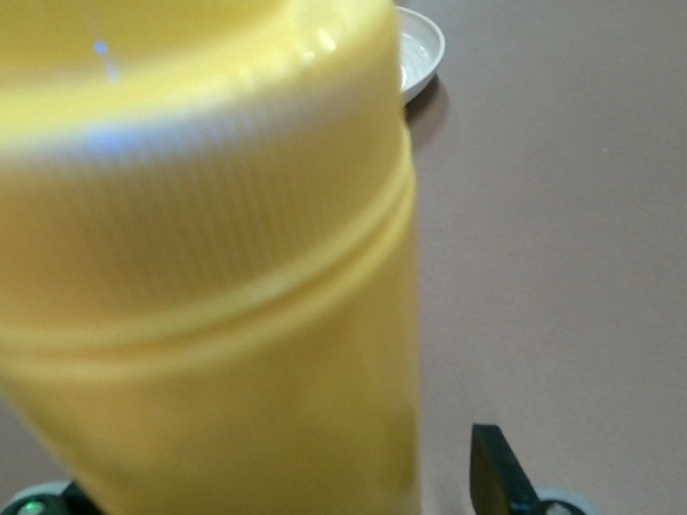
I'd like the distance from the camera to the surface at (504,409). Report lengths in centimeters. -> Depth: 19.3 cm.
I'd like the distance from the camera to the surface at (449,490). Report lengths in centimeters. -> That's 17.6 cm.
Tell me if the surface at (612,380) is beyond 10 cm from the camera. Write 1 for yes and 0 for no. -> 1
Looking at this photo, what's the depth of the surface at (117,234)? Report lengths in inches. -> Looks like 2.9 in.
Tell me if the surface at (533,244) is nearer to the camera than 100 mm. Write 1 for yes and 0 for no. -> 0
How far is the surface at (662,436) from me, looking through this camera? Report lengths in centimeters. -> 17.8 cm, roughly.
